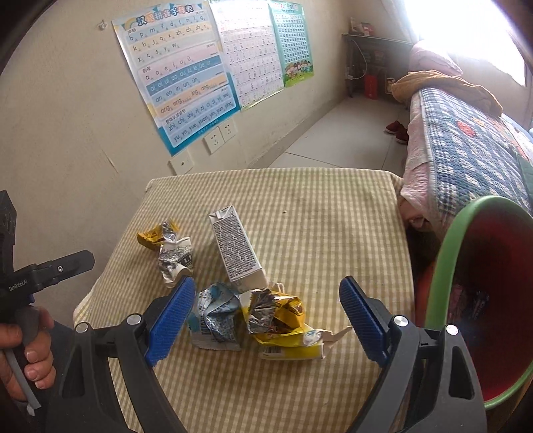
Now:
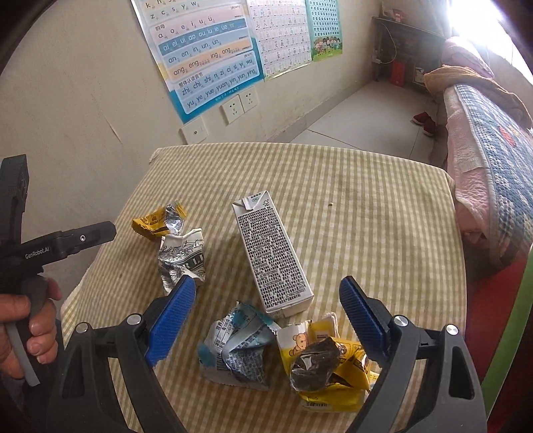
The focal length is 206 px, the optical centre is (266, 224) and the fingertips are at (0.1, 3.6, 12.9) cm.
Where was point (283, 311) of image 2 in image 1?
[243, 281]
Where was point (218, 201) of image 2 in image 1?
[202, 217]
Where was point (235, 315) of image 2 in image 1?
[212, 289]
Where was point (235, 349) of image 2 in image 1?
[213, 313]
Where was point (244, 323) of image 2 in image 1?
[219, 296]
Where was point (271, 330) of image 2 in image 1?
[237, 298]
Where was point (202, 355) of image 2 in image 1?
[190, 322]
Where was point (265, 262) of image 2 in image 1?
[230, 250]
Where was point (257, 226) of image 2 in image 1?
[225, 228]
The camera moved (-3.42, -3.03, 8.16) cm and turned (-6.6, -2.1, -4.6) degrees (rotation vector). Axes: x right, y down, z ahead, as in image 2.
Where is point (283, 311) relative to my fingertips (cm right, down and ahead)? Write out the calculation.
Same point in image 1: (243, 281)
Lens distortion: small
Corrected for the turn = (243, 281) rotated by (6.6, 2.1, 4.6) degrees = (248, 254)
Parallax in y = 254 - 311 = -57 px
Pixels from centre = 254 - 224 = 30 px
Depth = (focal length * move down - pixels from centre * move ahead) / parallax = (206 * (-3.03) - 30 * 8.16) / (-57) = (-624.18 - 244.8) / (-57) = -868.98 / (-57) = 15.2 cm
Right of the camera: about 1.3 cm
Down from the camera: about 6.8 cm
From the fingertips = (right, down, depth) - fingertips = (1.3, 6.8, 15.2) - (0.1, 3.6, 12.9) = (1.2, 3.2, 2.3) cm
Is that point where the fingertips would close? no
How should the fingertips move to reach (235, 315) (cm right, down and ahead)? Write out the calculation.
Same point in image 1: (212, 289)
Lens distortion: small
Corrected for the turn = (212, 289) rotated by (6.6, 2.1, 4.6) degrees = (217, 259)
Parallax in y = 259 - 315 = -56 px
Pixels from centre = 259 - 224 = 35 px
Depth = (focal length * move down - pixels from centre * move ahead) / parallax = (206 * (-3.03) - 35 * 8.16) / (-56) = (-624.18 - 285.6) / (-56) = -909.78 / (-56) = 16.2 cm
Right of the camera: about -2.7 cm
Down from the camera: about 7.8 cm
From the fingertips = (right, down, depth) - fingertips = (-2.7, 7.8, 16.2) - (0.1, 3.6, 12.9) = (-2.8, 4.2, 3.3) cm
Is that point where the fingertips would close? no
